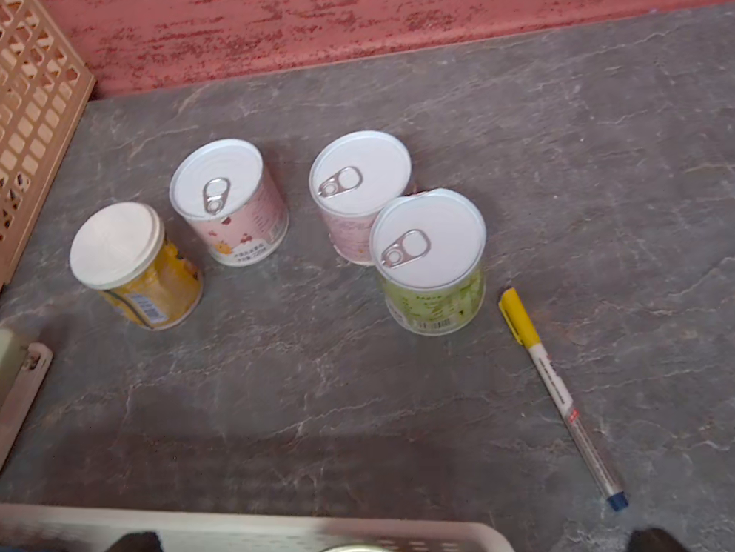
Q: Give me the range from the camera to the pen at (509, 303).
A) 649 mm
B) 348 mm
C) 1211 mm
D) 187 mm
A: B) 348 mm
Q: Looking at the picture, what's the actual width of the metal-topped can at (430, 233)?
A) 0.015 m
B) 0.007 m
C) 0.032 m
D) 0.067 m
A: D) 0.067 m
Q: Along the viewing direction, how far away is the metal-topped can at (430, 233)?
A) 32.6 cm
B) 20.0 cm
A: A) 32.6 cm
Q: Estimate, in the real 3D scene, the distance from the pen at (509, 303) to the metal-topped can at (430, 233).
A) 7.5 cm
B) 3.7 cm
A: A) 7.5 cm
